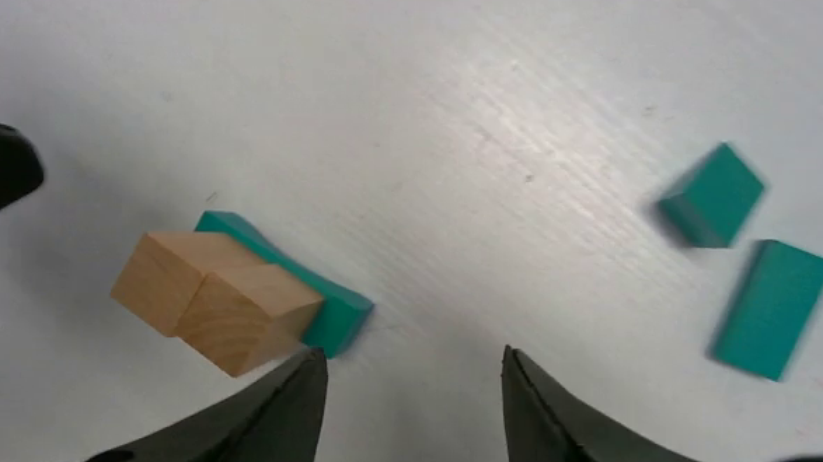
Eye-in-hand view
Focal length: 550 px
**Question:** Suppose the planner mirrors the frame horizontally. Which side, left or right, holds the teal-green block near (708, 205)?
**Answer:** left

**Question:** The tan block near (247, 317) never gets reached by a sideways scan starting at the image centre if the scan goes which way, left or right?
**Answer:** right

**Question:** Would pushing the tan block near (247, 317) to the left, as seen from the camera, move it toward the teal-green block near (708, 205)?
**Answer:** no

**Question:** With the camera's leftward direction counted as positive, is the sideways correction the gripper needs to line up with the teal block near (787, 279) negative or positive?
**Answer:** negative

